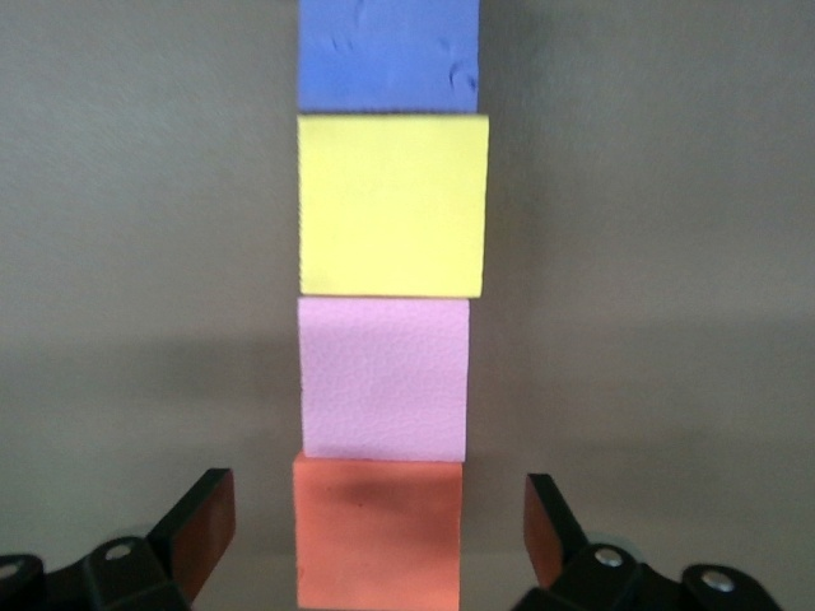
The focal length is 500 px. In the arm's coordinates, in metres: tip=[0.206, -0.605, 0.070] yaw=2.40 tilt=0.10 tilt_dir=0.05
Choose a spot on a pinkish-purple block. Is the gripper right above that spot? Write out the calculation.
Pinkish-purple block: at (383, 362)
Where the gripper would land: (386, 472)
Error right in the picture ≈ 0.000 m
Error up in the picture ≈ 0.042 m
Picture right, in the arm's axes = (cos(yaw), sin(yaw)) = (cos(2.40), sin(2.40)) = (-0.737, 0.675)
Picture up, in the arm's axes = (-sin(yaw), cos(yaw)) = (-0.675, -0.737)
Move = error right × picture right + error up × picture up = 0.000 × (-0.737, 0.675) + 0.042 × (-0.675, -0.737) = (-0.028, -0.031) m
New position = tip + move = (0.206, -0.605) + (-0.028, -0.031) = (0.178, -0.636) m
Distance to move = √((-0.028)² + (-0.031)²) = 0.042 m
Lined up (within 0.02 m)? 0.042 ≥ 0.02, so no
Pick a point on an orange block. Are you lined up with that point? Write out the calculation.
Orange block: at (377, 528)
Where the gripper would land: (386, 472)
Error right in the picture ≈ -0.004 m
Error up in the picture ≈ -0.022 m
Picture right, in the arm's axes = (cos(yaw), sin(yaw)) = (cos(2.40), sin(2.40)) = (-0.737, 0.675)
Picture up, in the arm's axes = (-sin(yaw), cos(yaw)) = (-0.675, -0.737)
Move = error right × picture right + error up × picture up = -0.004 × (-0.737, 0.675) + (-0.022) × (-0.675, -0.737) = (0.018, 0.014) m
New position = tip + move = (0.206, -0.605) + (0.018, 0.014) = (0.224, -0.591) m
Distance to move = √(0.018² + 0.014²) = 0.023 m
Lined up (within 0.02 m)? 0.023 ≥ 0.02, so no
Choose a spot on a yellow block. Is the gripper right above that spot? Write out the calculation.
Yellow block: at (391, 183)
Where the gripper would land: (386, 472)
Error right in the picture ≈ 0.005 m
Error up in the picture ≈ 0.103 m
Picture right, in the arm's axes = (cos(yaw), sin(yaw)) = (cos(2.40), sin(2.40)) = (-0.737, 0.675)
Picture up, in the arm's axes = (-sin(yaw), cos(yaw)) = (-0.675, -0.737)
Move = error right × picture right + error up × picture up = 0.005 × (-0.737, 0.675) + 0.103 × (-0.675, -0.737) = (-0.073, -0.073) m
New position = tip + move = (0.206, -0.605) + (-0.073, -0.073) = (0.133, -0.678) m
Distance to move = √((-0.073)² + (-0.073)²) = 0.103 m
Lined up (within 0.02 m)? 0.103 ≥ 0.02, so no
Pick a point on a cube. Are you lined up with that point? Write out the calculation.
Cube: at (375, 56)
Where the gripper would land: (386, 472)
Error right in the picture ≈ 0.000 m
Error up in the picture ≈ 0.144 m
Picture right, in the arm's axes = (cos(yaw), sin(yaw)) = (cos(2.40), sin(2.40)) = (-0.737, 0.675)
Picture up, in the arm's axes = (-sin(yaw), cos(yaw)) = (-0.675, -0.737)
Move = error right × picture right + error up × picture up = 0.000 × (-0.737, 0.675) + 0.144 × (-0.675, -0.737) = (-0.097, -0.106) m
New position = tip + move = (0.206, -0.605) + (-0.097, -0.106) = (0.109, -0.711) m
Distance to move = √((-0.097)² + (-0.106)²) = 0.144 m
Lined up (within 0.02 m)? 0.144 ≥ 0.02, so no
